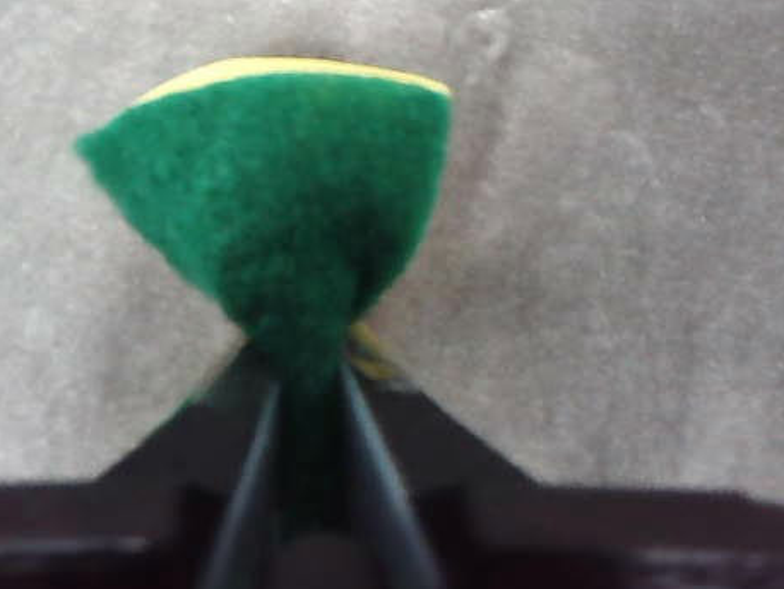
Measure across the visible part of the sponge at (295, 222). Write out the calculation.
True size ≈ 5.2 cm
Edges: (204, 291), (449, 108)
Size in the image = √((449 - 204)² + (291 - 108)²) = 306 px
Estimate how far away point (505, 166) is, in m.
0.155
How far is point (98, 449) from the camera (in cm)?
15.3
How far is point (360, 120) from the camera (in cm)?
11.9
